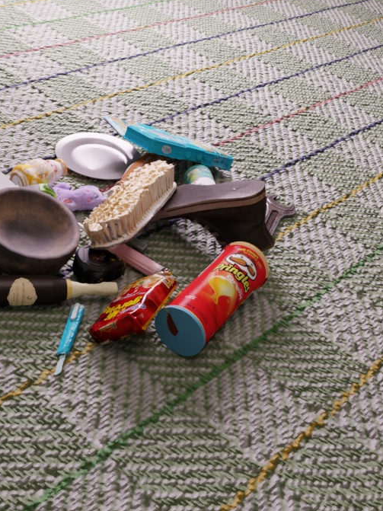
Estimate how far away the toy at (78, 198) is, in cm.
126.4
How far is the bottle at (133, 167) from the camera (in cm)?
131.8
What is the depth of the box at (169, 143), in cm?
142.1
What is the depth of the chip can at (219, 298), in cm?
106.4
